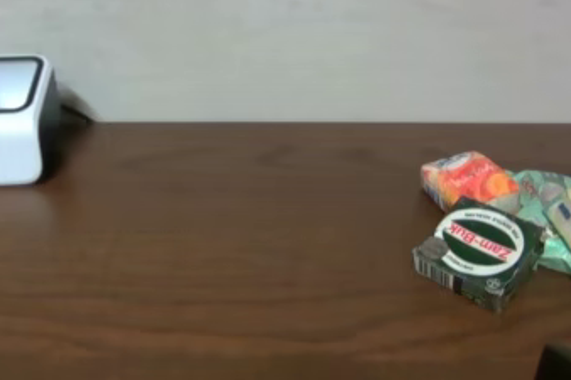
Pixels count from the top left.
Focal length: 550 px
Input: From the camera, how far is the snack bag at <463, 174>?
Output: 43.8 cm.
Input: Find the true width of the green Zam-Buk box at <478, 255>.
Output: 6.4 cm.
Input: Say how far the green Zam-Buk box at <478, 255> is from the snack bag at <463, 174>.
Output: 10.2 cm.
